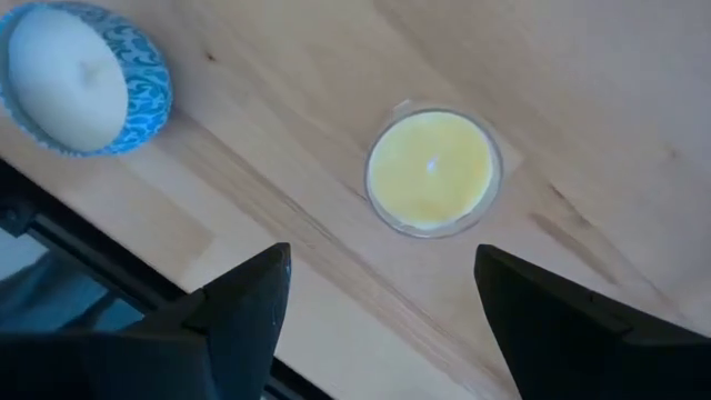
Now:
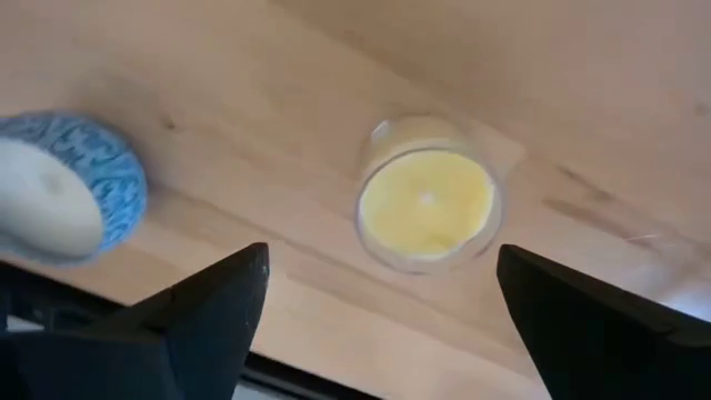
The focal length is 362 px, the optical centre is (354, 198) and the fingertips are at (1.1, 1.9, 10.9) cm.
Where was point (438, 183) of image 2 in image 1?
[446, 151]
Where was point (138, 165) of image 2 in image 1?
[170, 83]
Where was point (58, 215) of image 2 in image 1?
[83, 102]
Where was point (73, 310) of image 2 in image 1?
[43, 223]
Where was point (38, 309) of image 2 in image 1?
[13, 210]
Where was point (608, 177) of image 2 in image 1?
[590, 204]
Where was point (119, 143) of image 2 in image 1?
[161, 57]
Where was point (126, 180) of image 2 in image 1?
[158, 89]
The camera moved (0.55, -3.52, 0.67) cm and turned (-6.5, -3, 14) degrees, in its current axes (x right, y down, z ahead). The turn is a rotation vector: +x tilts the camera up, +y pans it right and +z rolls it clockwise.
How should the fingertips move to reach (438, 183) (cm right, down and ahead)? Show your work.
In image 1: (446, 151)
Lens distortion: small
With the camera's turn undone = (446, 151) rotated by (6.5, 3, -14) degrees = (449, 84)
Parallax in y = 84 − 183 = -99 px
Pixels from centre = 84 − 198 = -114 px
Depth = (focal length × move down − pixels from centre × move ahead) / parallax = (362 × (-3.52) − (-114) × 0.67) / (-99) = (-1274.24 − (-76.38)) / (-99) = -1197.86 / (-99) = 12.1 cm
Right of the camera = (x − centre x) × depth / focal length = (438 − 354) × 12.1 / 362 = 2.8 cm
Down from the camera = (y − centre y) × depth / focal length = (183 − 198) × 12.1 / 362 = -0.5 cm
From the fingertips = (right, down, depth) − fingertips = (2.8, -0.5, 12.1) − (1.1, 1.9, 10.9) = (1.7, -2.4, 1.2) cm
Between the fingers? no
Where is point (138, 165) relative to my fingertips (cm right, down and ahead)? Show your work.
In image 1: (170, 83)
Lens distortion: small
With the camera's turn undone = (170, 83) rotated by (6.5, 3, -14) degrees = (160, 87)
Parallax in y = 87 − 165 = -78 px
Pixels from centre = 87 − 198 = -111 px
Depth = (focal length × move down − pixels from centre × move ahead) / parallax = (362 × (-3.52) − (-111) × 0.67) / (-78) = (-1274.24 − (-74.37)) / (-78) = -1199.87 / (-78) = 15.4 cm
Right of the camera = (x − centre x) × depth / focal length = (138 − 354) × 15.4 / 362 = -9.2 cm
Down from the camera = (y − centre y) × depth / focal length = (165 − 198) × 15.4 / 362 = -1.4 cm
From the fingertips = (right, down, depth) − fingertips = (-9.2, -1.4, 15.4) − (1.1, 1.9, 10.9) = (-10.3, -3.3, 4.5) cm
Between the fingers? no
